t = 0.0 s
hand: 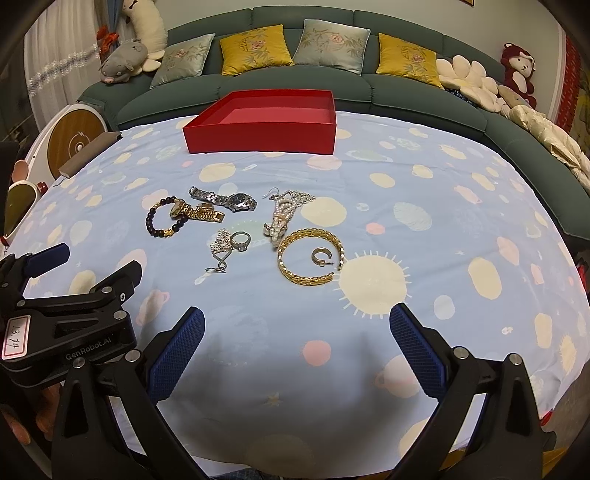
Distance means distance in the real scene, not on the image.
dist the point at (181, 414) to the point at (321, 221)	21.2 centimeters
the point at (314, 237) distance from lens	21.3 centimeters
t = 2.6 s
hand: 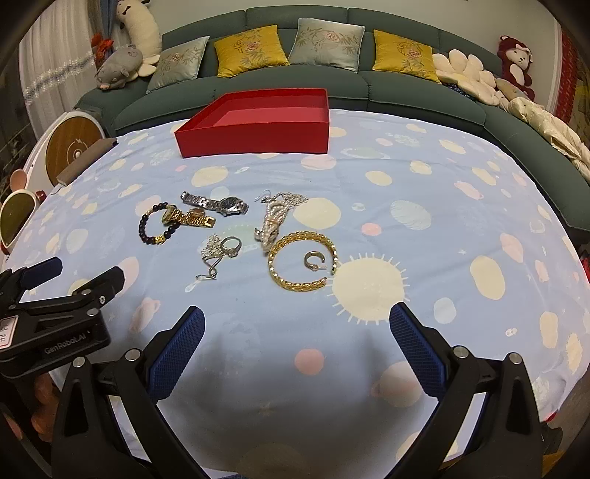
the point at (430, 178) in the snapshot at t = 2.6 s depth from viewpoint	27.1 centimeters
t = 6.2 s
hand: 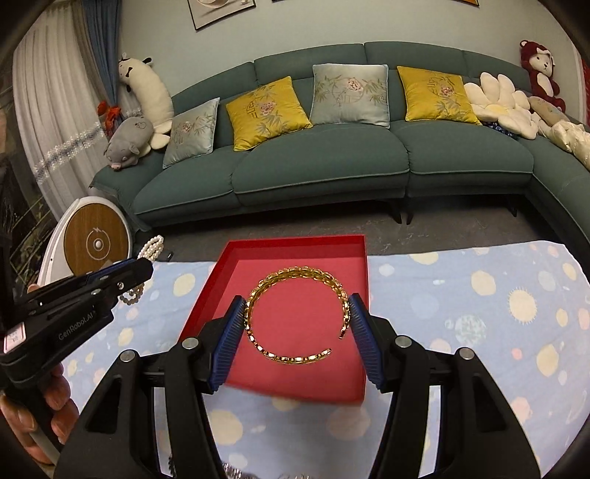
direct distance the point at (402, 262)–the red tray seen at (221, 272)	30.2 centimeters
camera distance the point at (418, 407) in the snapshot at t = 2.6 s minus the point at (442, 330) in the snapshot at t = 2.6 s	-3.5 centimeters
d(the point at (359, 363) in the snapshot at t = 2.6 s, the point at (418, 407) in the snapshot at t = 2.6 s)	5.7 centimeters
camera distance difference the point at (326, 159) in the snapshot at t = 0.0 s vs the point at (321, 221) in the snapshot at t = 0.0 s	8.3 centimeters
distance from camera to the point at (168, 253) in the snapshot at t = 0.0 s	20.0 centimeters
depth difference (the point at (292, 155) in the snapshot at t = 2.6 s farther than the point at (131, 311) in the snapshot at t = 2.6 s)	15.3 centimeters
